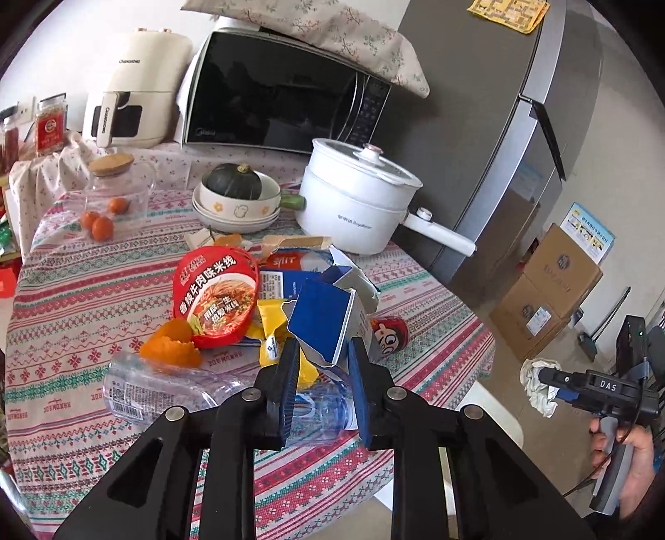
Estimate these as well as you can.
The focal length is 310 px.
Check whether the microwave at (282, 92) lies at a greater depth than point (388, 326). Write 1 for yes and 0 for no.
1
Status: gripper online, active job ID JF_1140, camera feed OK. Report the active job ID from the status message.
JF_1140
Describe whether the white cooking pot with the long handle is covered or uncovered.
It is covered with its lid.
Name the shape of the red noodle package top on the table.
It is round.
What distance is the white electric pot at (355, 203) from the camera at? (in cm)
around 42.5 centimetres
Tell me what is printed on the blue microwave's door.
The microwave isn't blue; it has a black front and a white casing.
